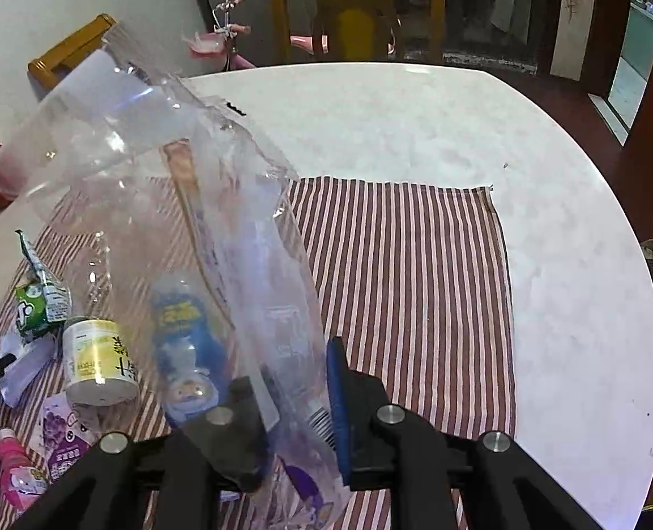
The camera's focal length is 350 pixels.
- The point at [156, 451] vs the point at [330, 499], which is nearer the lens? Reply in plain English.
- Of the point at [156, 451] and the point at [330, 499], nearest the camera position is the point at [156, 451].
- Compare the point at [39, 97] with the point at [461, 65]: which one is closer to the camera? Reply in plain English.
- Out of the point at [39, 97] and the point at [461, 65], closest to the camera is the point at [39, 97].
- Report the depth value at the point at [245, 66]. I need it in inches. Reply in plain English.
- Judging by eye, the point at [245, 66] is 53.5 inches from the camera.
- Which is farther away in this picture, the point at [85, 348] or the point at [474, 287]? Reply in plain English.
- Of the point at [85, 348] and the point at [474, 287], the one sitting further away is the point at [474, 287].
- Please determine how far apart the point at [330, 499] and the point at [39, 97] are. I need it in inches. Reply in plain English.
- Taking depth into account, the point at [330, 499] and the point at [39, 97] are 48.3 inches apart.
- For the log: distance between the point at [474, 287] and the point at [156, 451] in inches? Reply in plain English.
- Measured in 3D, the distance from the point at [474, 287] to the point at [156, 451] is 10.5 inches.
